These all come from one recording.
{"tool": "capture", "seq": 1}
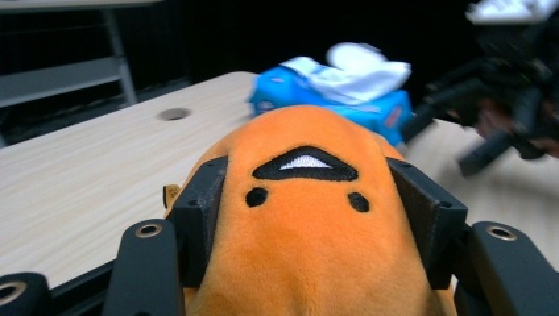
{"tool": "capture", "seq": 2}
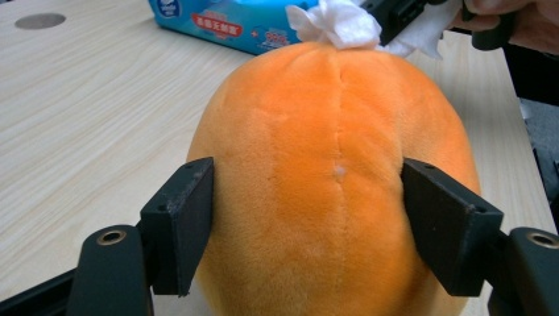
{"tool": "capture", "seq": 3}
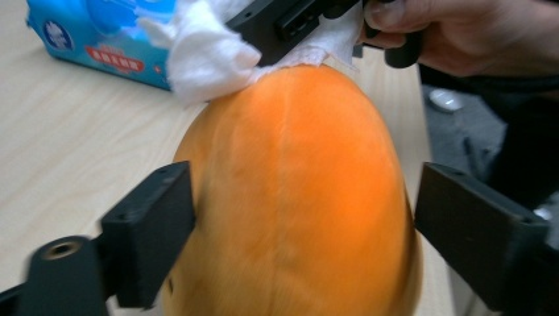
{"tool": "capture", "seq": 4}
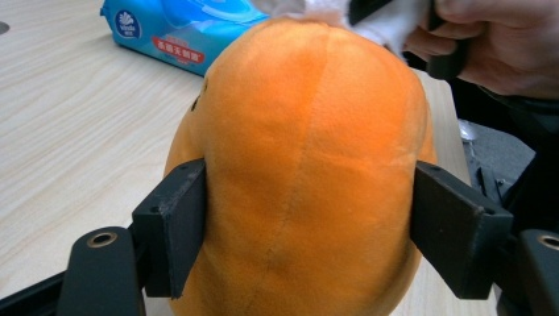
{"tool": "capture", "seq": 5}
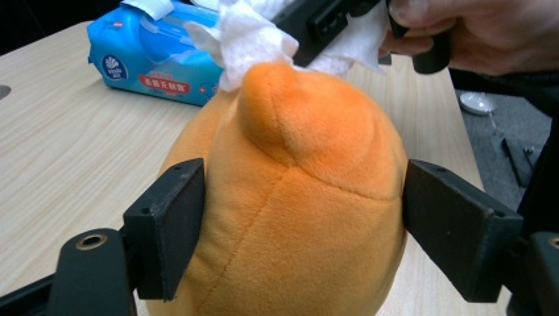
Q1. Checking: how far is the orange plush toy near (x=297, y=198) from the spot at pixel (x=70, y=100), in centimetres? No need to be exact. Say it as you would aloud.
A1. Thirty-four centimetres

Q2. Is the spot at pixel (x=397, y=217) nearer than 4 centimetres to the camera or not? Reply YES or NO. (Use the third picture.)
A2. NO

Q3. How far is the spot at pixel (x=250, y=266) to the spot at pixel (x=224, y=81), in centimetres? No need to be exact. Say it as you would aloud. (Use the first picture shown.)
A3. Fifty-eight centimetres

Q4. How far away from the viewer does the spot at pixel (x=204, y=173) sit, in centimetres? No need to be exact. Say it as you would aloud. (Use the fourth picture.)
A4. Eight centimetres

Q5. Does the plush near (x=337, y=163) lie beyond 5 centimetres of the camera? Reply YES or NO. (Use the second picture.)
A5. YES

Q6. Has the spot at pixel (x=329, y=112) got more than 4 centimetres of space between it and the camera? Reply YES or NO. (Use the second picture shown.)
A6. YES

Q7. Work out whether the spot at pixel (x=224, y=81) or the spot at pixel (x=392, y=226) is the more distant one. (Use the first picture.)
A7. The spot at pixel (x=224, y=81)

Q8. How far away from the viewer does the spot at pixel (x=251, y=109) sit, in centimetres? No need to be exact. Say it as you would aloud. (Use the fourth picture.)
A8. Eight centimetres

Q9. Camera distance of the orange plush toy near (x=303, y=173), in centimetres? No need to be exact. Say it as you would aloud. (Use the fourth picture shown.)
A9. Seven centimetres

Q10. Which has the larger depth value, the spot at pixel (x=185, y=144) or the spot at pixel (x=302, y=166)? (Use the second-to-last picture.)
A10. The spot at pixel (x=185, y=144)

